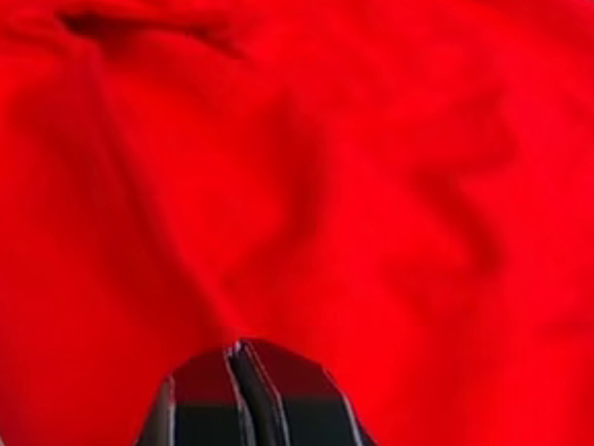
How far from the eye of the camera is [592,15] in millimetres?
291

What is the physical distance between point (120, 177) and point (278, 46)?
0.086m

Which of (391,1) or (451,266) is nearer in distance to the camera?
(451,266)

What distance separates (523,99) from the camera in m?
0.249

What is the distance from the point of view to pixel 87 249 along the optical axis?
15.2cm

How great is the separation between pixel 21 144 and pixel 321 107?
8.2 cm

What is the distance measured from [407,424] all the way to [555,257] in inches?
2.80

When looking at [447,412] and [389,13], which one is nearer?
[447,412]

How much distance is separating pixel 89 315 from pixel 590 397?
0.101 metres

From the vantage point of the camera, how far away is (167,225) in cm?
15.7

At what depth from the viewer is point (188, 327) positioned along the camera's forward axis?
0.463 feet

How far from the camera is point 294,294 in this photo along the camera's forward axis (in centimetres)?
16.1

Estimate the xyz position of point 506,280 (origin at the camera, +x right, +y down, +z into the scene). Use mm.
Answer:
(46, 13, 187)

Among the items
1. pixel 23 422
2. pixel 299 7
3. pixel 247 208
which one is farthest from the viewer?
pixel 299 7

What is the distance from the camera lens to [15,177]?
163mm

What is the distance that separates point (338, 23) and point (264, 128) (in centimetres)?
6.6

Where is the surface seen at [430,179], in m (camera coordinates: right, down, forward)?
(0.033, -0.010, 0.210)

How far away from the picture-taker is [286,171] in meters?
0.193

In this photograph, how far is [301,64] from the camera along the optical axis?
9.09 inches

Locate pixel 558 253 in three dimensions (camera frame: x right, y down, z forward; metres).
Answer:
(0.061, 0.008, 0.201)

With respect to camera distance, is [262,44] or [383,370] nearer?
[383,370]

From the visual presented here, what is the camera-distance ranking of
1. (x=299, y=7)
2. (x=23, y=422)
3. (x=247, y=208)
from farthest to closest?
1. (x=299, y=7)
2. (x=247, y=208)
3. (x=23, y=422)

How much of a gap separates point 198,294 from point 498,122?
12.4cm
